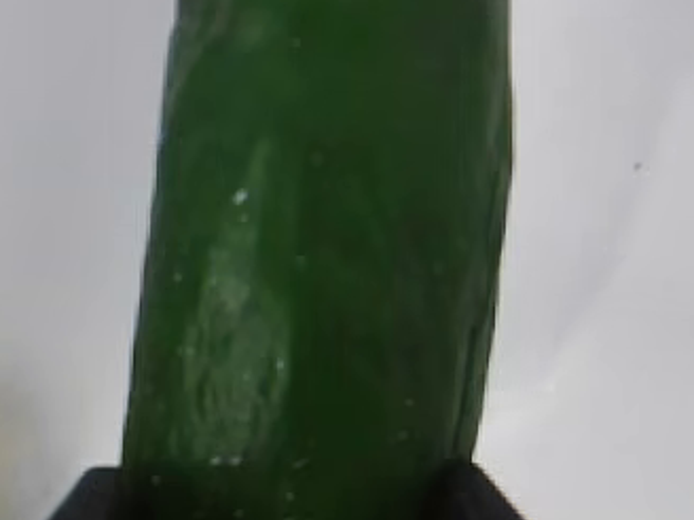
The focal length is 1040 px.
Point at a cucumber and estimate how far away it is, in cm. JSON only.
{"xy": [326, 254], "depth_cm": 10.4}
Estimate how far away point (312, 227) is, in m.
0.10
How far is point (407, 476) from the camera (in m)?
0.11
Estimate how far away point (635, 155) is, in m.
0.23
